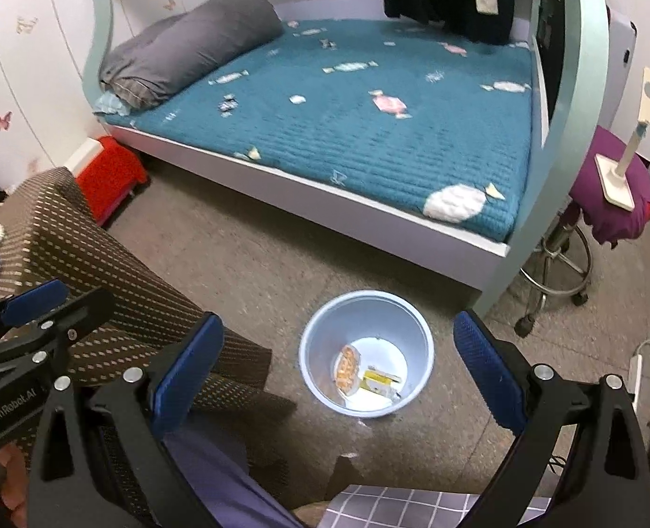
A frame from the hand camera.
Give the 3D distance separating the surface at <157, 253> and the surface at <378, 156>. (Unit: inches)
40.0
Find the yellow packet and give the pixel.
<382, 376>
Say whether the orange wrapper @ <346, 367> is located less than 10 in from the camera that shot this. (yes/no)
No
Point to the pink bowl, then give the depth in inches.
Not in the image
